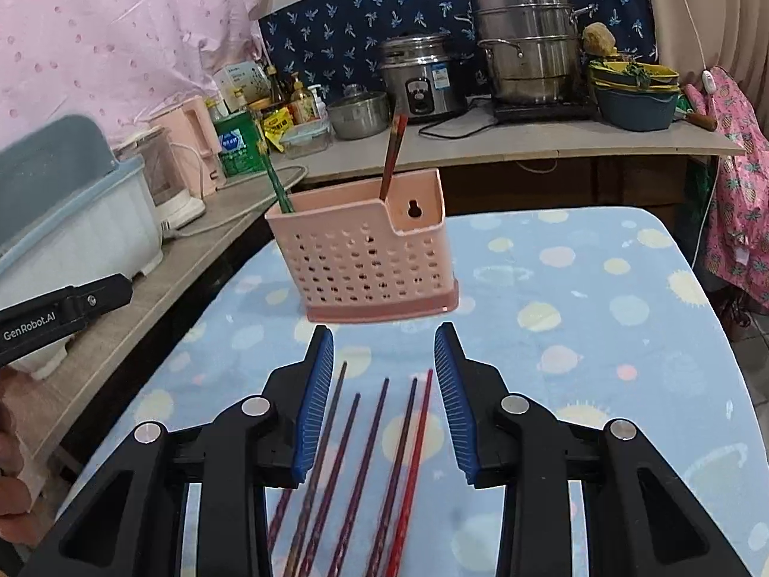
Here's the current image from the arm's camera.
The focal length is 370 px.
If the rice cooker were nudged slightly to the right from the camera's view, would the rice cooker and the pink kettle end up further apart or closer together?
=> Further apart.
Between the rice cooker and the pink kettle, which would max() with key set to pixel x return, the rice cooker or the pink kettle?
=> The rice cooker.
